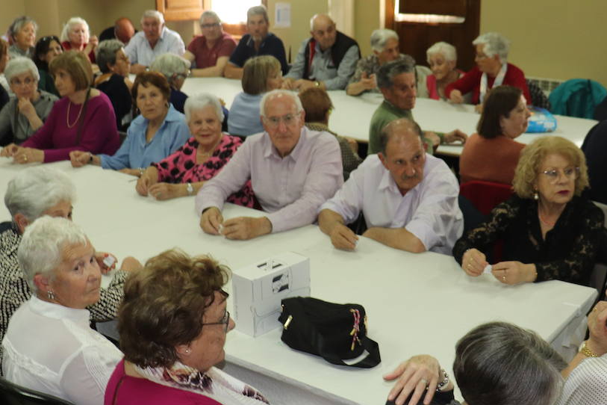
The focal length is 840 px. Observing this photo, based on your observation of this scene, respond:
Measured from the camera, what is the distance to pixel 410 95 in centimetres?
481

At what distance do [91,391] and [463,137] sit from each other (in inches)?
132

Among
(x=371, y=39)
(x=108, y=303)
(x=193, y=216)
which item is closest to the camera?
(x=108, y=303)

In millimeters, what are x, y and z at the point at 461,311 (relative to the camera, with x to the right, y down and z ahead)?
(510, 352, 2698)

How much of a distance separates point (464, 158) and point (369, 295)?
1.59m

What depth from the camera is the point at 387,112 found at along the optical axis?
189 inches

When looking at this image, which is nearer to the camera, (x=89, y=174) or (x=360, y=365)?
(x=360, y=365)

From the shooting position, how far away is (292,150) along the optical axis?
395 cm

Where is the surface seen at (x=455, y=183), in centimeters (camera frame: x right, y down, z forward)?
(62, -8, 342)

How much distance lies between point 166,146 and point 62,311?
7.83 feet

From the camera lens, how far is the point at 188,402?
1.87 metres

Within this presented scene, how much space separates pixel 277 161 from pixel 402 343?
1.64 m

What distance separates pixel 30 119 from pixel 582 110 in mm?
3875

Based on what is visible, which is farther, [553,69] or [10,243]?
[553,69]

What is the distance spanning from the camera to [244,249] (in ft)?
11.0

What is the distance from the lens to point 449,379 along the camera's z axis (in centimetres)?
223

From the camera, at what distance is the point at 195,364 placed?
2004 millimetres

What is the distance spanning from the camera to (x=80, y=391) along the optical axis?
7.40 feet

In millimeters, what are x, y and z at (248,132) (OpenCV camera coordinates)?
(-346, -440, 5343)

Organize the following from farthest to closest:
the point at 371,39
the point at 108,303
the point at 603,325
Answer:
the point at 371,39
the point at 108,303
the point at 603,325

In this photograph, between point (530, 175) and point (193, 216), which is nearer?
point (530, 175)

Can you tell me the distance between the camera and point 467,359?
1.75 m

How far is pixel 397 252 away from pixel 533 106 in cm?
286
